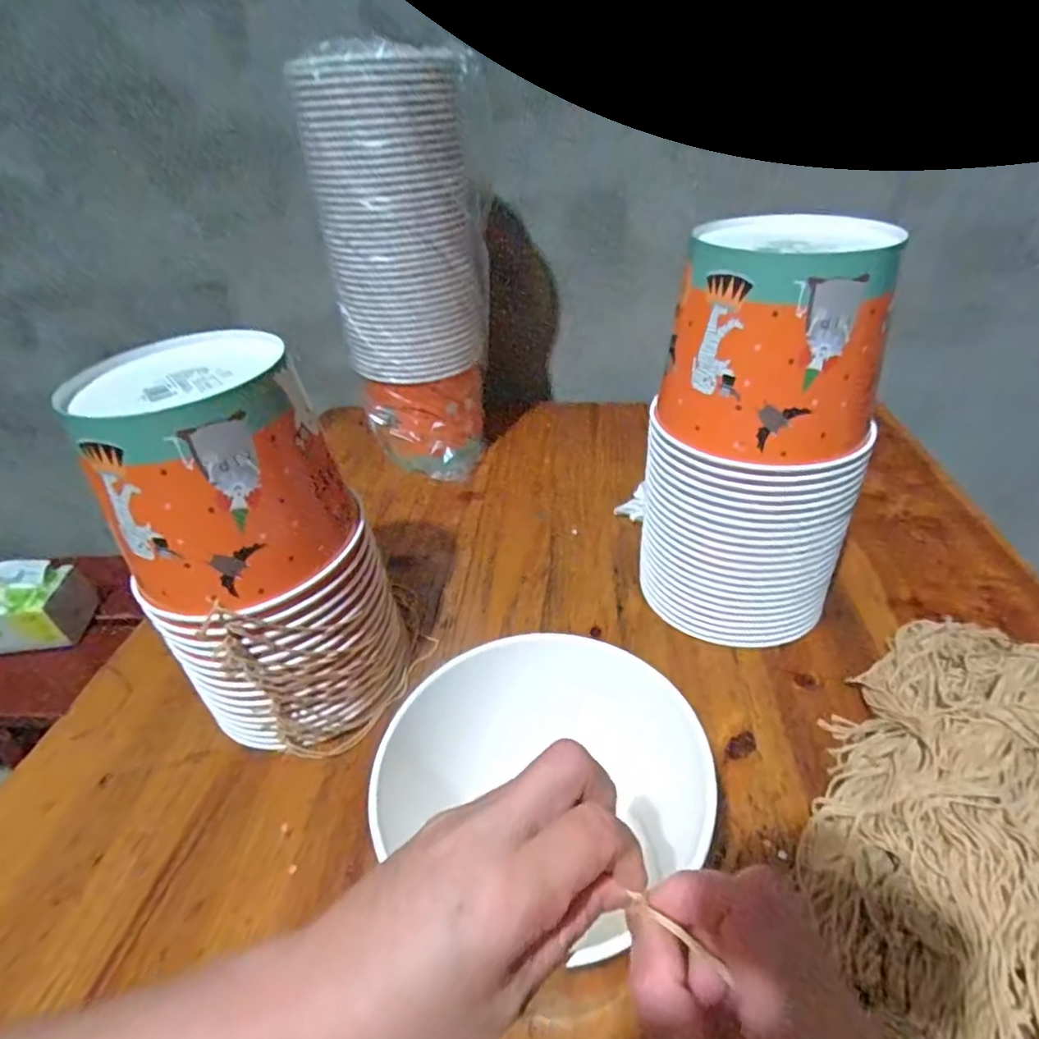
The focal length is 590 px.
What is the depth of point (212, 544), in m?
0.363
